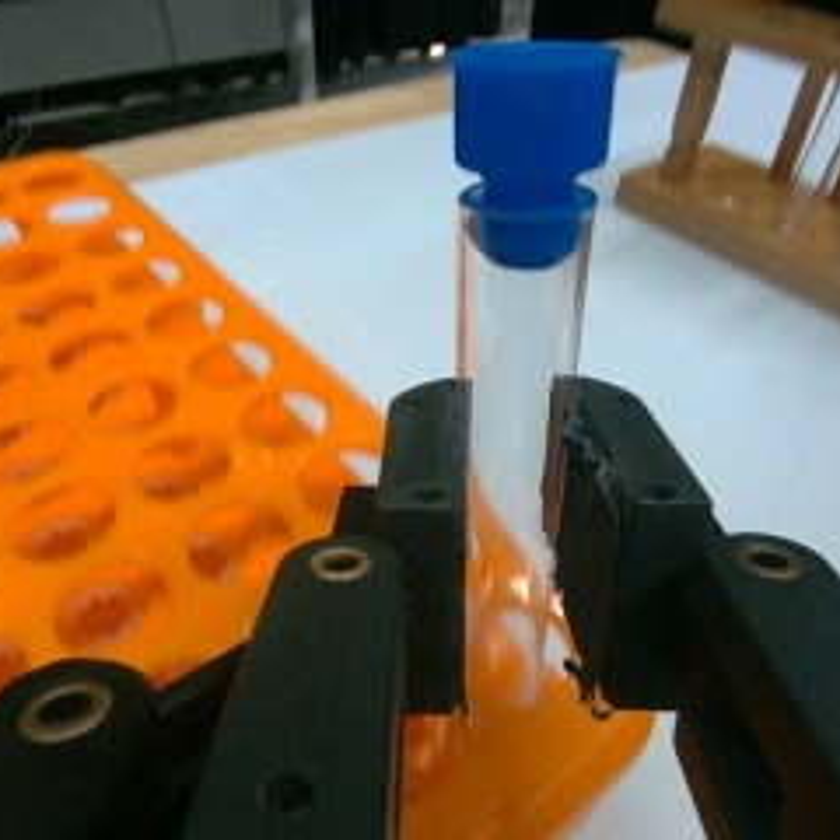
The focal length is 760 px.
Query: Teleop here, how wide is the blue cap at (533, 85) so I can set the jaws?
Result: 1.2 centimeters
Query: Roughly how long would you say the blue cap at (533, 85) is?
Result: 1.8 centimeters
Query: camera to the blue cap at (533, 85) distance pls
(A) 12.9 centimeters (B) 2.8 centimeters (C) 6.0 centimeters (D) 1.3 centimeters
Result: C
